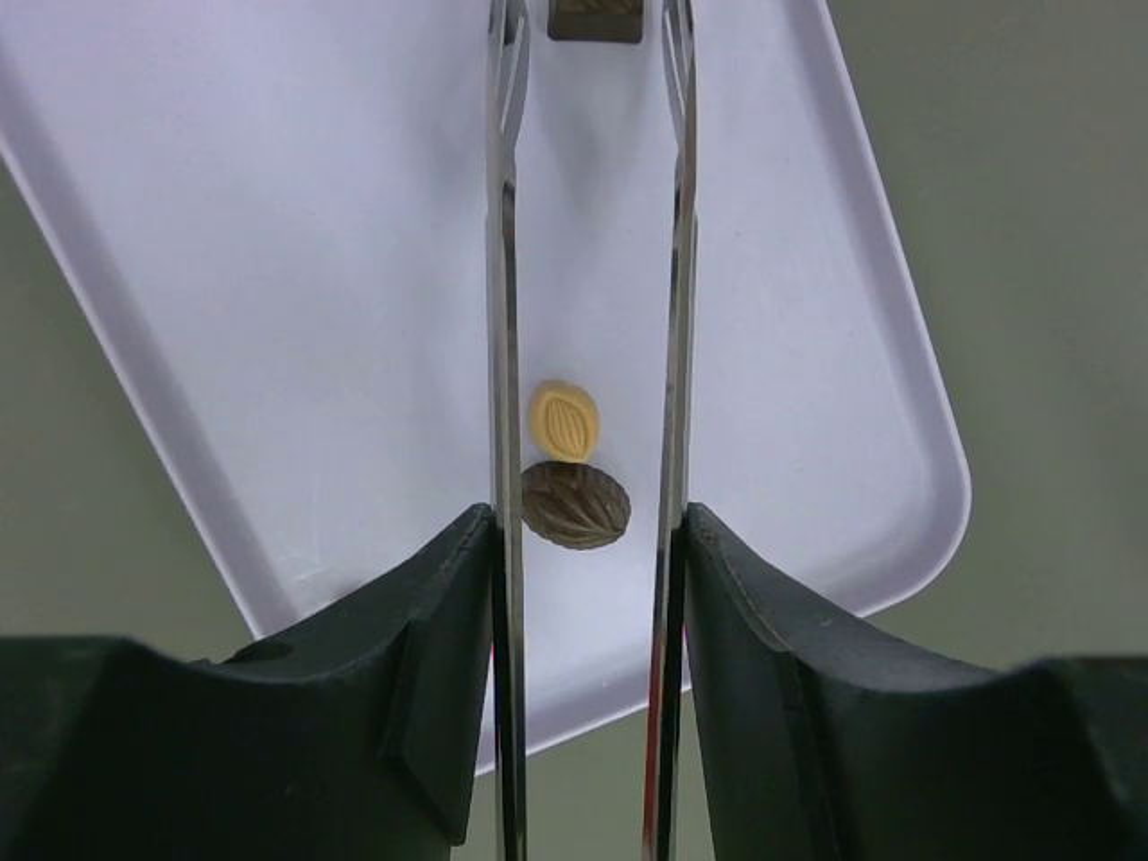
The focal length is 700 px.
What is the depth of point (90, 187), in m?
0.20
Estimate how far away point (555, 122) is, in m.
0.20
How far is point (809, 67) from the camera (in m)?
0.20
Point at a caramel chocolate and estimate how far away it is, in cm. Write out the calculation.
Pixel: (565, 418)
Edges: (565, 381), (565, 461)
Span in pixels = 461 - 381 = 80 px
True span ≈ 2.4 cm
Distance from the camera = focal length · true span / span in pixels = 700 · 2.4 / 80 = 21.0 cm
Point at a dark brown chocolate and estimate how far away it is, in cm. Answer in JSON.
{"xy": [574, 504], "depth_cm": 20.5}
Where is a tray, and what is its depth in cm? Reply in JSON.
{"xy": [269, 269], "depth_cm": 20.2}
